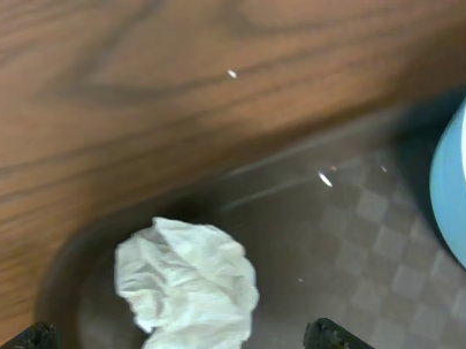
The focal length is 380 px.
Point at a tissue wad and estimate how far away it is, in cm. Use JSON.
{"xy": [184, 272], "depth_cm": 14.7}
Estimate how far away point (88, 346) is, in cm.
17.0
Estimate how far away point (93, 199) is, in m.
0.188
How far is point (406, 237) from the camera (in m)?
0.162
